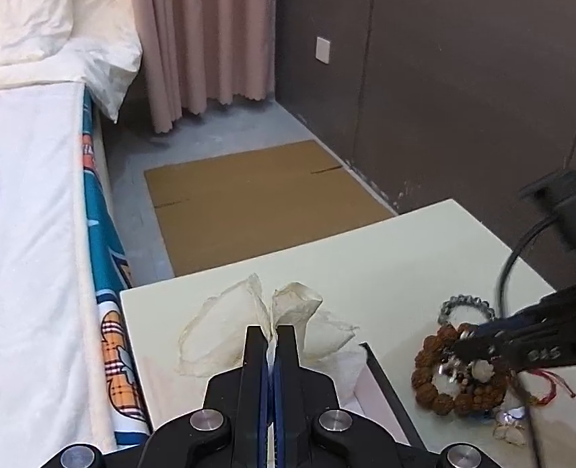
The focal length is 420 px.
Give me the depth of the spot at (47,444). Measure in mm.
approx. 251 mm
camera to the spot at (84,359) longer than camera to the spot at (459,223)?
no
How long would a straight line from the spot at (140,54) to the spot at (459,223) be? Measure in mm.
approx. 1180 mm
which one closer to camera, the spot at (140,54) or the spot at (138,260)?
the spot at (138,260)
